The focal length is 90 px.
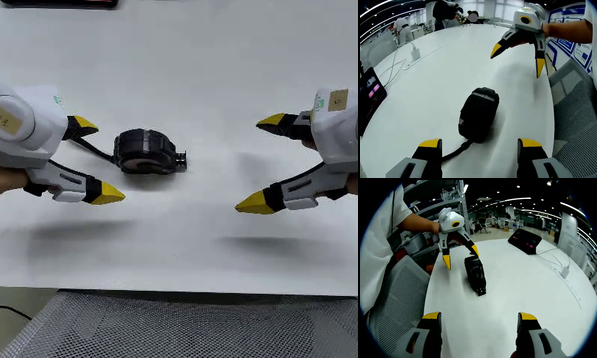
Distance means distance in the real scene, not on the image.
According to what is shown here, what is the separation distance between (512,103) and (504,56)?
0.890ft

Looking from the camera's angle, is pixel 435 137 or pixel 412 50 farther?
pixel 412 50

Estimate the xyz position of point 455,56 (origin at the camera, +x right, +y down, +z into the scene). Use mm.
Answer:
(-104, -146, 389)

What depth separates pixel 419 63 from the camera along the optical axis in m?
0.352

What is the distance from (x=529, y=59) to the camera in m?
0.426

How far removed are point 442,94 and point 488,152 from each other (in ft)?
0.587

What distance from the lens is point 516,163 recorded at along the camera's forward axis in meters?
0.121

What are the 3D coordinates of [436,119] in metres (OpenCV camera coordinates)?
(-0.092, 0.065, 0.182)

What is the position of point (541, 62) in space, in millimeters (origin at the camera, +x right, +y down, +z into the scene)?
(153, -67, 184)

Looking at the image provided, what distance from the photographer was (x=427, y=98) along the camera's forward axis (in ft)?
0.723

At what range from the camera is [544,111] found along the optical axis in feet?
0.681

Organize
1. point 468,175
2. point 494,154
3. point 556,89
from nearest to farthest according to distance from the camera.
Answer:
point 468,175, point 494,154, point 556,89

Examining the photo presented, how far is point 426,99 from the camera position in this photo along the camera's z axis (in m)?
0.219

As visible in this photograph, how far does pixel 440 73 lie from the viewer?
0.296 meters

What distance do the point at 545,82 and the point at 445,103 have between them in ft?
1.187

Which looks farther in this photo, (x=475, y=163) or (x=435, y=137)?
(x=435, y=137)

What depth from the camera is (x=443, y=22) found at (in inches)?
41.24

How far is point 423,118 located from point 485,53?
14.68 inches

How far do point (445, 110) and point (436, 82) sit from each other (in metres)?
0.107

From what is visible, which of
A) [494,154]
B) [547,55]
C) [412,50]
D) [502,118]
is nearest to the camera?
[494,154]

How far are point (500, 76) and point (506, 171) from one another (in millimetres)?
267

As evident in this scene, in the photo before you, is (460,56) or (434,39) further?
(434,39)

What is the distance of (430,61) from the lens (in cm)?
35.8
